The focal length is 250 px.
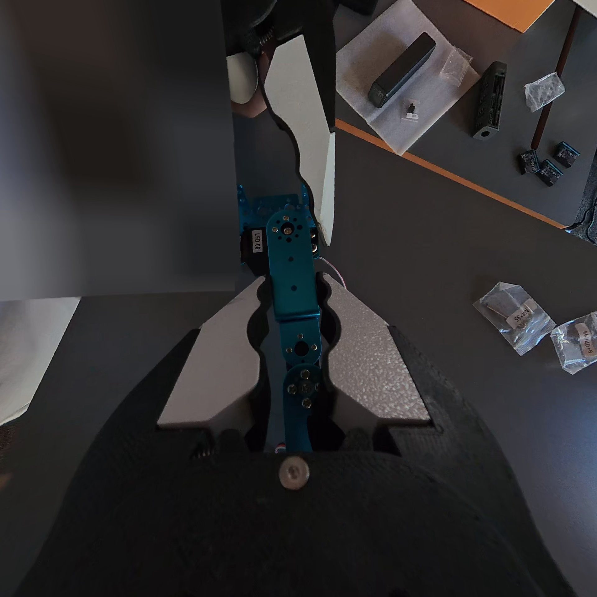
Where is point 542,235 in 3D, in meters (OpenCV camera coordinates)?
(0.220, -0.057, 0.226)

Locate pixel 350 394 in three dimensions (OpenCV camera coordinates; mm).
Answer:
(15, 27, 69)

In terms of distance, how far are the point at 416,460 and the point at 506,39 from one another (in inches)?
41.23

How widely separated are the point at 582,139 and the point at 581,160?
56 millimetres

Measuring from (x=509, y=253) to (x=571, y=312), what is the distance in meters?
0.078

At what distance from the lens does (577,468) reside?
0.708ft

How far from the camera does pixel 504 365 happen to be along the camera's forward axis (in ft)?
0.707

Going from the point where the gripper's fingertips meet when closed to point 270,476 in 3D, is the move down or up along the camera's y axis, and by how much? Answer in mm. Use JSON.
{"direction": "down", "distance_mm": 48}

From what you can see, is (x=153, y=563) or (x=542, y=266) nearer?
(x=153, y=563)

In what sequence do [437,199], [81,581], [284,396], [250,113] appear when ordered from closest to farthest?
1. [81,581]
2. [284,396]
3. [250,113]
4. [437,199]

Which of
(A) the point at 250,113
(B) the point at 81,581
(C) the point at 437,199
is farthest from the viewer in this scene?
(C) the point at 437,199

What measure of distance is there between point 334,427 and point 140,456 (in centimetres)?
9.0

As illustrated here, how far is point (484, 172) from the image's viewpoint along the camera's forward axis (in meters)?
0.619

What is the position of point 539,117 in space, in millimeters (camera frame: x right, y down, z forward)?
(617, -464, 642)

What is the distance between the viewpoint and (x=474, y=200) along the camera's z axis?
22.2 centimetres

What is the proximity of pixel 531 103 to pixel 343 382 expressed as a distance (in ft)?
3.151

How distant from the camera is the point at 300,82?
121 mm

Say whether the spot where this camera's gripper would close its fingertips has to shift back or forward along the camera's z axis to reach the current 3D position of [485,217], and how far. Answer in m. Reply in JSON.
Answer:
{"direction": "forward", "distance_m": 0.069}

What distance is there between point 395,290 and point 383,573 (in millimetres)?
192

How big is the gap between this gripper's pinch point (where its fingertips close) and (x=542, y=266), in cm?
23.2

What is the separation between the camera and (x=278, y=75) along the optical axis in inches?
4.68

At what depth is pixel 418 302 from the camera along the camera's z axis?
8.35 inches

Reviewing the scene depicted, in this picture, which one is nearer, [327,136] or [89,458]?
[89,458]

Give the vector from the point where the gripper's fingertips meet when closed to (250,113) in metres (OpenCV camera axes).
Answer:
(-0.030, -0.111, 0.015)

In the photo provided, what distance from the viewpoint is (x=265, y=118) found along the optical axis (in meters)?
0.209

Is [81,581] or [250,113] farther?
[250,113]

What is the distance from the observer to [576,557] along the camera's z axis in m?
0.211
